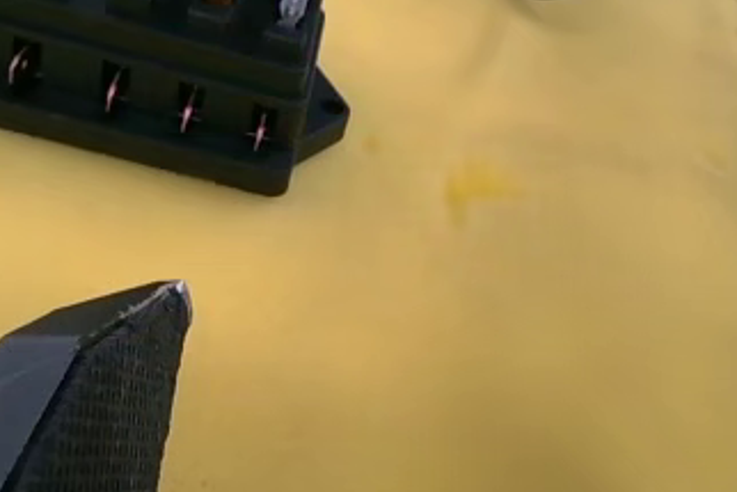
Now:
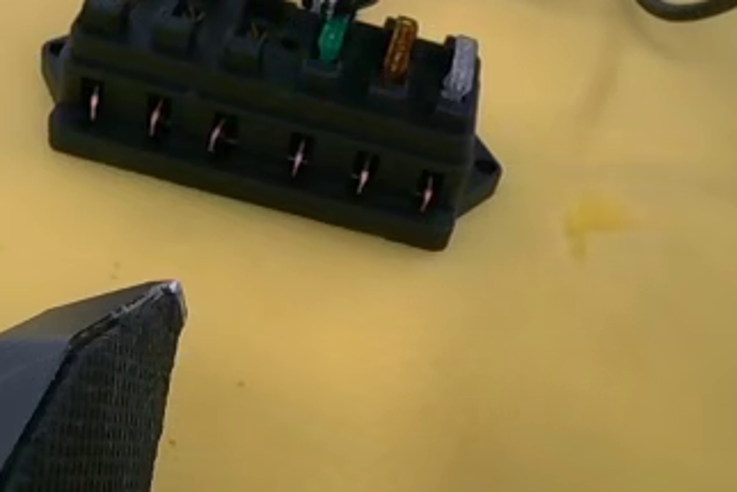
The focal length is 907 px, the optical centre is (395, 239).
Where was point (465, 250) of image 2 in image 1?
[309, 199]
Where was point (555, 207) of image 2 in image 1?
[416, 164]
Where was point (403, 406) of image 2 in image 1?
[209, 371]
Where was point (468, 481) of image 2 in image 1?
[275, 458]
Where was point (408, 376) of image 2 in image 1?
[219, 338]
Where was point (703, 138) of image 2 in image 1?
[590, 102]
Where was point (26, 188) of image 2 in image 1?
out of view
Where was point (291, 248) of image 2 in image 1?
[100, 195]
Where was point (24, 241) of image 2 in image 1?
out of view
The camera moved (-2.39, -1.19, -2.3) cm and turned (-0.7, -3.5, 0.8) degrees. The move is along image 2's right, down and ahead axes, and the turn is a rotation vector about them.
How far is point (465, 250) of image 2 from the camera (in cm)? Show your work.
Same point in image 1: (309, 199)
Lens distortion: small
Corrected for the turn = (309, 199) rotated by (0.7, 3.5, -0.8) degrees = (364, 189)
Shift in x = 364 - 465 = -101 px
Pixels from centre = 364 - 395 = -31 px
Depth = (focal length * move right - pixels from centre * move ahead) / shift = (907 * (-2.39) - (-31) * (-2.3)) / (-101) = (-2167.73 - 71.3) / (-101) = -2239.03 / (-101) = 22.2 cm
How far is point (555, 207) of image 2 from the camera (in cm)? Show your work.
Same point in image 1: (416, 164)
Lens distortion: small
Corrected for the turn = (416, 164) rotated by (0.7, 3.5, -0.8) degrees = (471, 152)
Shift in x = 471 - 555 = -84 px
Pixels from centre = 471 - 395 = 76 px
Depth = (focal length * move right - pixels from centre * move ahead) / shift = (907 * (-2.39) - 76 * (-2.3)) / (-84) = (-2167.73 - (-174.8)) / (-84) = -1992.93 / (-84) = 23.7 cm
